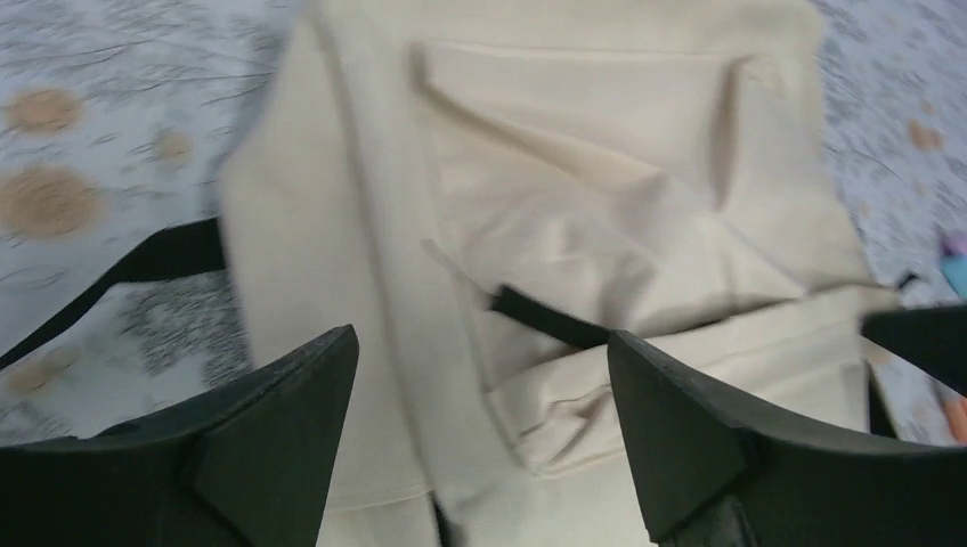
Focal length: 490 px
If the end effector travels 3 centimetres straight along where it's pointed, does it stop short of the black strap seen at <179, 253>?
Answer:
yes
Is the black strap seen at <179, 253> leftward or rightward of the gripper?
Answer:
left
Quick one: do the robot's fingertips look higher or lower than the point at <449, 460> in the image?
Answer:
higher
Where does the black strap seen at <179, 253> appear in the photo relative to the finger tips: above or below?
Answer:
above
